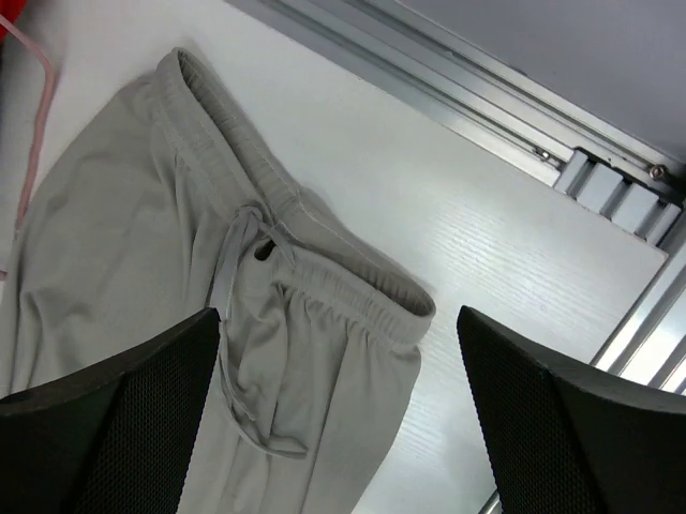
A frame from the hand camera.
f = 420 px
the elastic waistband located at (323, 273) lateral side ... left
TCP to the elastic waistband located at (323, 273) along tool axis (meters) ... 0.11
